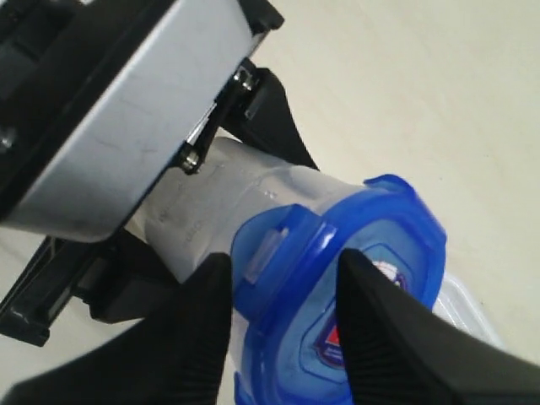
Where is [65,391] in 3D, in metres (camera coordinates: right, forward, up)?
(-0.025, 0.052, -0.026)

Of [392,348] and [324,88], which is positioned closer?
[392,348]

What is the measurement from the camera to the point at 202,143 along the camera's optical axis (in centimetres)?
12.9

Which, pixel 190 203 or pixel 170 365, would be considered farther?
pixel 190 203

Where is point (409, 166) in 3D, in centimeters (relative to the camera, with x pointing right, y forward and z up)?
(10.0, 29.6, 1.4)

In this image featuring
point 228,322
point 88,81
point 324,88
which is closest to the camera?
point 88,81

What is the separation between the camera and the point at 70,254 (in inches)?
5.30

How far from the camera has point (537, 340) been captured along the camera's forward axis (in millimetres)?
313

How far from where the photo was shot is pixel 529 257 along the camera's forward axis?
0.315 meters

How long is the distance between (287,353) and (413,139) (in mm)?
219

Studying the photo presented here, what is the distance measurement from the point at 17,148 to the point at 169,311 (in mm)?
45

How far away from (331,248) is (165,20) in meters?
0.070

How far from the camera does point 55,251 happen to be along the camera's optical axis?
134 mm

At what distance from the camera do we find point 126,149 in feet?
0.314

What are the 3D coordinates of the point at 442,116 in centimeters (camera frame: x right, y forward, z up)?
(12.6, 30.3, 5.1)

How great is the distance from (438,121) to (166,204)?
222mm

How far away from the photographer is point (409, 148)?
0.297 meters

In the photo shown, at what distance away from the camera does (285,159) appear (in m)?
0.159

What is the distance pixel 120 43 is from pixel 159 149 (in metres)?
0.026

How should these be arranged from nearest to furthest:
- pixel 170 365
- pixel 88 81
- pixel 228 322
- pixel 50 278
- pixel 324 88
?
1. pixel 170 365
2. pixel 88 81
3. pixel 228 322
4. pixel 50 278
5. pixel 324 88

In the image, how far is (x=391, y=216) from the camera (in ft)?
0.405

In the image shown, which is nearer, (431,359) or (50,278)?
(431,359)

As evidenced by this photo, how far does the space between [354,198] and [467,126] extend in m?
0.229
